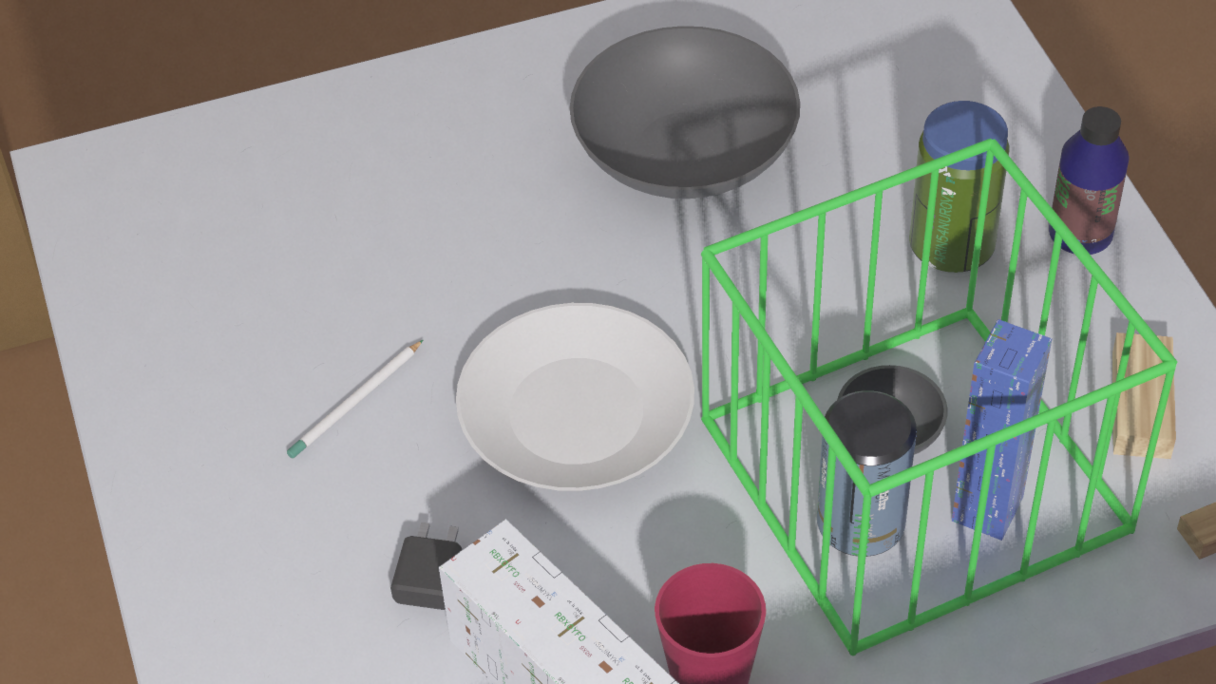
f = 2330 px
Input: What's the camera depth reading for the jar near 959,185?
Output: 1.81 meters
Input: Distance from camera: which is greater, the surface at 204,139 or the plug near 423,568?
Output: the surface at 204,139
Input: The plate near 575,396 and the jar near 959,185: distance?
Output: 0.34 meters
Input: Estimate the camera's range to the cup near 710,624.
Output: 1.65 meters
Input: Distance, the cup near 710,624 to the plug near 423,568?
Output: 0.22 meters
